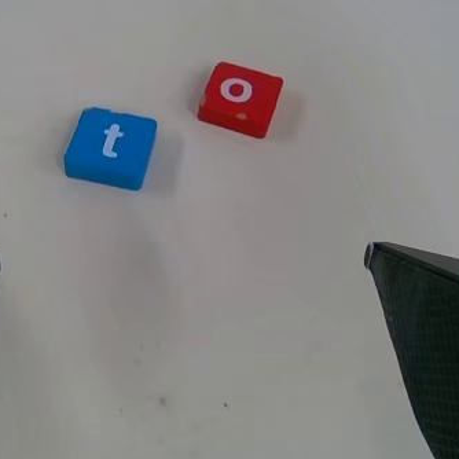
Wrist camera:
1. Taking x to grow rightward, would the offset dx = x_centre - x_object for the blue block at [109, 150] be negative or positive?
a. positive b. negative
a
2. If the blue block at [109, 150] and the red block at [241, 96] got mixed up and traded places, where would the blue block at [109, 150] sit relative to the red block at [241, 96] afterward, right or left?
a. left b. right
b
